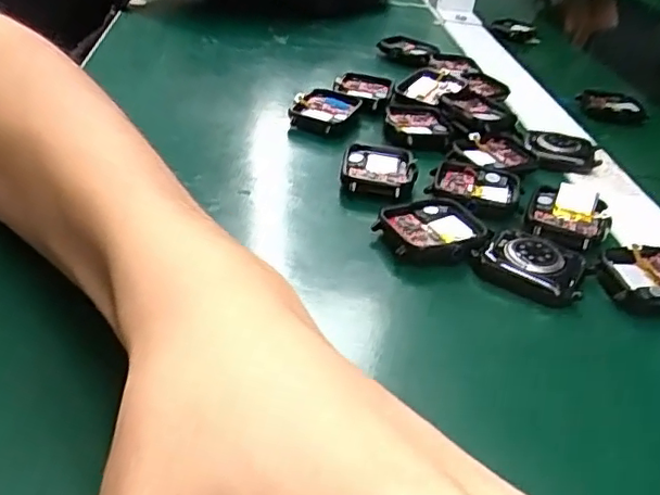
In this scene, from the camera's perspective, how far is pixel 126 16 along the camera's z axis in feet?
1.863

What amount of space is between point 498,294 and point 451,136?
13.1 cm

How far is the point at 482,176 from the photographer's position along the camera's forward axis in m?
0.335

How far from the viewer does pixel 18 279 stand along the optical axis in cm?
25.0

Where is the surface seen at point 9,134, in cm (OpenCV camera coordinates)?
(-11.7, -4.1, 23.4)

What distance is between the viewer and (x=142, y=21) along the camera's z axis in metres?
0.548

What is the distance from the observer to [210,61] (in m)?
0.476

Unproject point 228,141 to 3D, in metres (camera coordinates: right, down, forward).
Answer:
(-0.058, -0.061, 0.368)

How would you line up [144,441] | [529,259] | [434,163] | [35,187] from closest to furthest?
[144,441], [35,187], [529,259], [434,163]

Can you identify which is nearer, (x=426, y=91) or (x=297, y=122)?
(x=297, y=122)

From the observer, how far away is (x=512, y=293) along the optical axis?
27.1 cm

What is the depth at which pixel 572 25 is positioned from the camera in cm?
193.6

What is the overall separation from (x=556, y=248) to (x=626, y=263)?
0.033 metres

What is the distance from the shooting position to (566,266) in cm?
27.4

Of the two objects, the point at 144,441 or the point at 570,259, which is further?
the point at 570,259

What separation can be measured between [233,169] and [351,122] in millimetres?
89

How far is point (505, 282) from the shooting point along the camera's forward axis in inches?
10.68

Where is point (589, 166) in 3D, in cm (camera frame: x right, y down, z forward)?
(15.0, -4.7, 37.1)

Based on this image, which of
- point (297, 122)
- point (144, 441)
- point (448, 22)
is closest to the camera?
point (144, 441)

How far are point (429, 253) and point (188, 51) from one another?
29.8 cm

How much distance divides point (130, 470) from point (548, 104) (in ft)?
2.119

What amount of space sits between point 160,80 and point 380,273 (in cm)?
26.2

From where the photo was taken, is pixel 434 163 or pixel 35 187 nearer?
pixel 35 187
